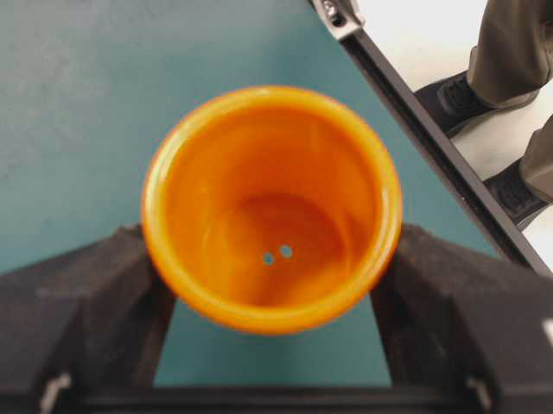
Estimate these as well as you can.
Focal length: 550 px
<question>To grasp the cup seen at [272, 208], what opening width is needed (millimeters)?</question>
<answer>58</answer>
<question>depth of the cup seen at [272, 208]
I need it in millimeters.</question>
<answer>172</answer>
